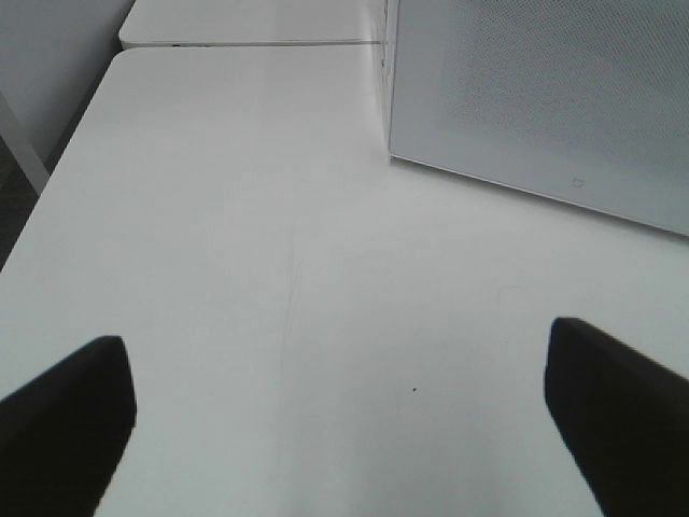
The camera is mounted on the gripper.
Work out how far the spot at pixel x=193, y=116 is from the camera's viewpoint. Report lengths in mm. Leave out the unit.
578
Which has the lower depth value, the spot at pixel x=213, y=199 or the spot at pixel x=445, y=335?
spot at pixel x=445, y=335
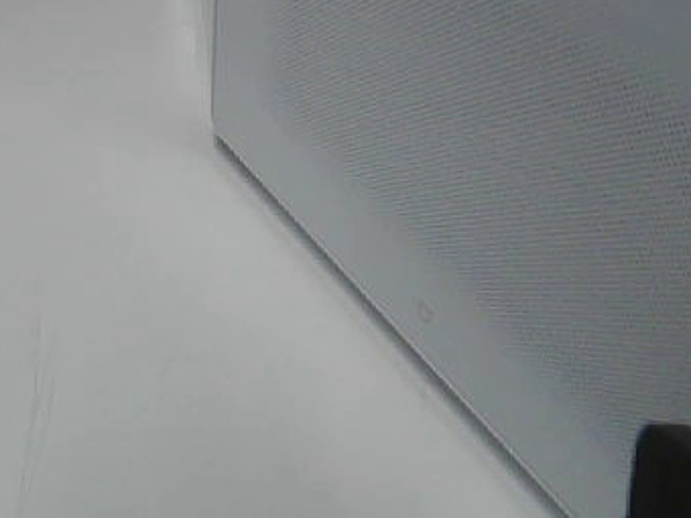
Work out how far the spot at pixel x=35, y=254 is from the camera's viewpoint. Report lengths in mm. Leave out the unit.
475
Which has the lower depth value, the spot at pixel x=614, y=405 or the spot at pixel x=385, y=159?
spot at pixel x=614, y=405
